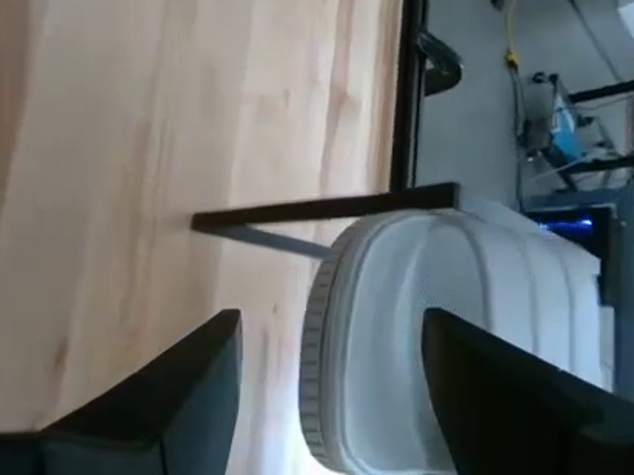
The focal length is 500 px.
estimated 3D distance, the spot at pixel (25, 357) to the spot at pixel (246, 65) = 24 cm
Euclidean distance the spot at pixel (417, 275) to the spot at pixel (416, 122) = 33 cm
distance between the spot at pixel (557, 34) and the spot at pixel (625, 381) = 241 cm
shallower of the spot at pixel (417, 275) and the spot at pixel (25, 357) = the spot at pixel (417, 275)
the spot at pixel (88, 358) or the spot at pixel (557, 34) nearer camera = the spot at pixel (88, 358)
camera-nearest of the spot at pixel (416, 122) and the spot at pixel (246, 65) = the spot at pixel (246, 65)
viewer distance to the spot at pixel (625, 381) = 258 cm
